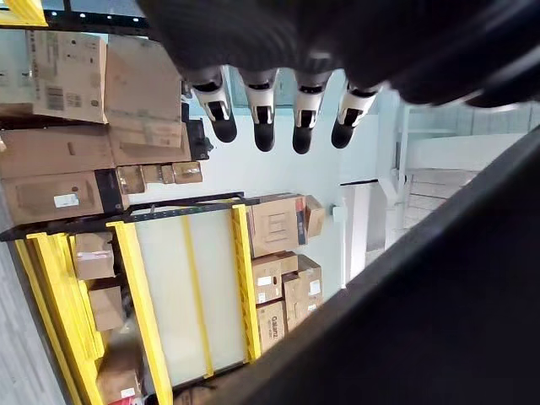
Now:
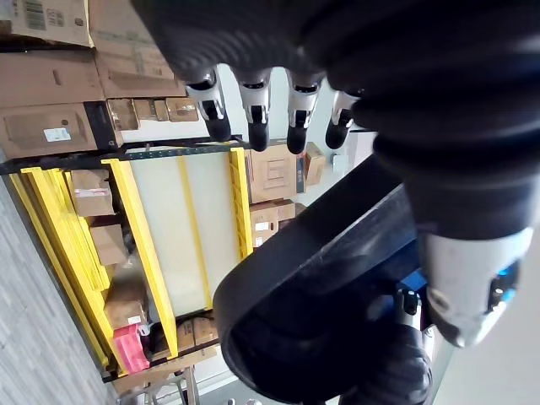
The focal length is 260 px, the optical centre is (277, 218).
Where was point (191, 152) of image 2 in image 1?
[195, 211]
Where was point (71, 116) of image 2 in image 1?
[81, 183]
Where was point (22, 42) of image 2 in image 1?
[40, 120]
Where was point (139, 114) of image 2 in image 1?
[147, 178]
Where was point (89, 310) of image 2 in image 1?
[81, 382]
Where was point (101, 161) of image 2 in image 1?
[106, 224]
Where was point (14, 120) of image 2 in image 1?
[26, 188]
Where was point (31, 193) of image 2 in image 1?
[34, 258]
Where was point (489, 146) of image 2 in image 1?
moved
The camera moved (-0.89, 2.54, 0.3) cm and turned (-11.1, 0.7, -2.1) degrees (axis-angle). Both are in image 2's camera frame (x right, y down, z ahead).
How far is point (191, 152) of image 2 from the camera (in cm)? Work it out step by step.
In image 1: (195, 211)
Lens distortion: small
With the camera's turn undone = (195, 211) rotated by (11.1, -0.7, 2.1) degrees = (191, 156)
Disparity in y = 156 - 152 = 4 px, too small to triangulate
Estimated depth: about 143.1 cm
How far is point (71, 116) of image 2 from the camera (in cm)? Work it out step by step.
In image 1: (81, 183)
Lens distortion: small
With the camera's turn undone = (81, 183) rotated by (11.1, -0.7, 2.1) degrees = (68, 121)
Disparity in y = 121 - 116 = 5 px, too small to triangulate
Estimated depth: about 118.9 cm
